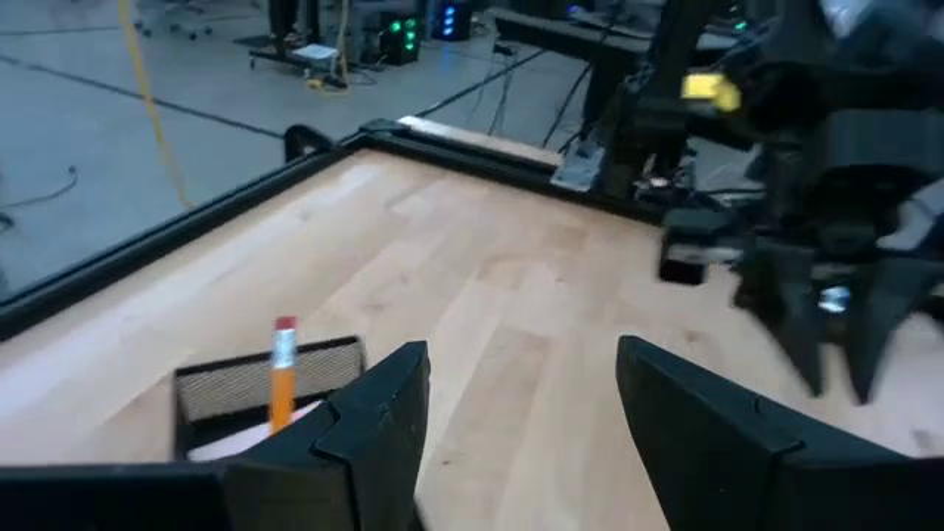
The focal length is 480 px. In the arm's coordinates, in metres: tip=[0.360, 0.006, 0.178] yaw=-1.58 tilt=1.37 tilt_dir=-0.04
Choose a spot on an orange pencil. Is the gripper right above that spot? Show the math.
Orange pencil: pixel (283, 345)
Going straight down, the gripper lands: below the picture
Offset right in the picture ≈ -0.073 m
Offset up in the picture ≈ 0.050 m
Picture right, in the arm's axes = (cos(yaw), sin(yaw)) = (cos(-1.58), sin(-1.58)) = (-0.009, -1.000)
Picture up, in the arm's axes = (-sin(yaw), cos(yaw)) = (1.000, -0.009)
Move = offset right × picture right + offset up × picture up = -0.073 × (-0.009, -1.000) + 0.050 × (1.000, -0.009) = (0.051, 0.073) m
New position = tip + move = (0.360, 0.006) + (0.051, 0.073) = (0.411, 0.079) m
Length of the move = √(0.051² + 0.073²) = 0.089 m
Lined up (within 0.02 m)? 0.089 ≥ 0.02, so no
